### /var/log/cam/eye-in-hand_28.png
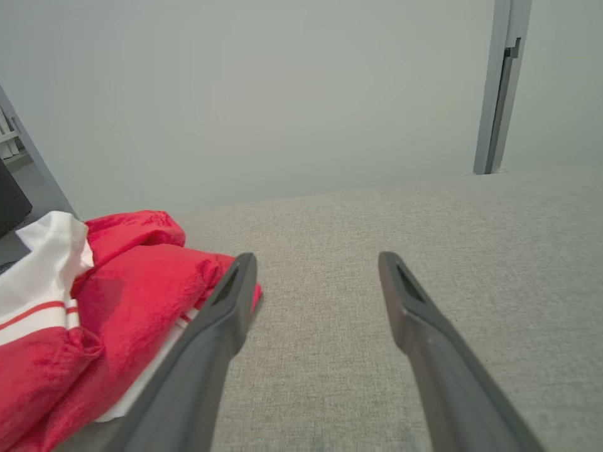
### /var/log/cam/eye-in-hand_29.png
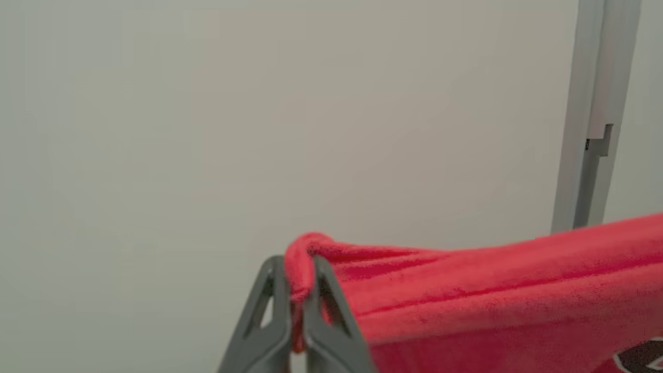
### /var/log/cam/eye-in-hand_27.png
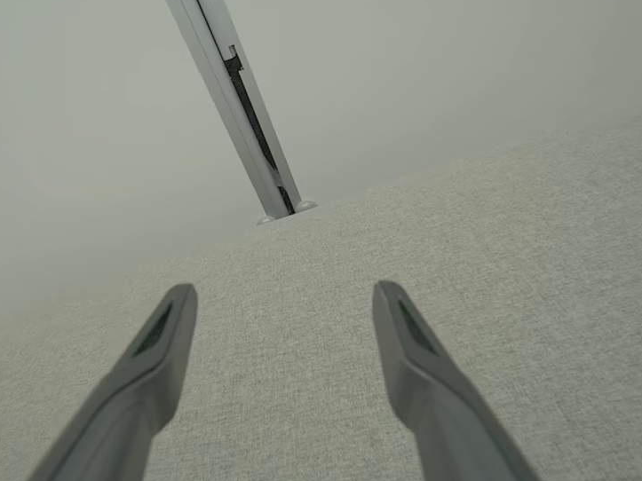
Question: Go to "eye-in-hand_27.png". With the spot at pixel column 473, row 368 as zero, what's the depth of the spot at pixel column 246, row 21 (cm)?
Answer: about 38.4 cm

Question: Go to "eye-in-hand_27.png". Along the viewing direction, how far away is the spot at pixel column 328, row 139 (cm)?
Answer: about 70.1 cm

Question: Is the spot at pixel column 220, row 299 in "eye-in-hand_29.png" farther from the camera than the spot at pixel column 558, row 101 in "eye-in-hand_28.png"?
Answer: no

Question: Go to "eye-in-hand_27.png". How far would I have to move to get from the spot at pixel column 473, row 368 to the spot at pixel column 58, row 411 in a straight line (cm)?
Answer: about 26.8 cm

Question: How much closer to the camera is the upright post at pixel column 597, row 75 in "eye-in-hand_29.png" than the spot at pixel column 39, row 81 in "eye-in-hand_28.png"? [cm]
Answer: 18.5 cm

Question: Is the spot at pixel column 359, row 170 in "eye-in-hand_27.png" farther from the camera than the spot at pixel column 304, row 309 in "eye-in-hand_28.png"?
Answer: yes

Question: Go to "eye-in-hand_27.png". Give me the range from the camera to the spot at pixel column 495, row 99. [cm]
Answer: about 68.5 cm

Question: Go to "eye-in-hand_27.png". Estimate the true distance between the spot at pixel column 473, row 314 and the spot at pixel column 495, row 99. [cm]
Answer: about 53.2 cm

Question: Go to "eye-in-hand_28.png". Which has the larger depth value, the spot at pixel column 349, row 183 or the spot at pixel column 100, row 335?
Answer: the spot at pixel column 349, row 183

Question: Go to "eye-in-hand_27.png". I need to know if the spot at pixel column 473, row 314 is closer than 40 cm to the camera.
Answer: yes

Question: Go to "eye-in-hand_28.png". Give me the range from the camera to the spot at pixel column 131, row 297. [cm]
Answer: about 20.1 cm

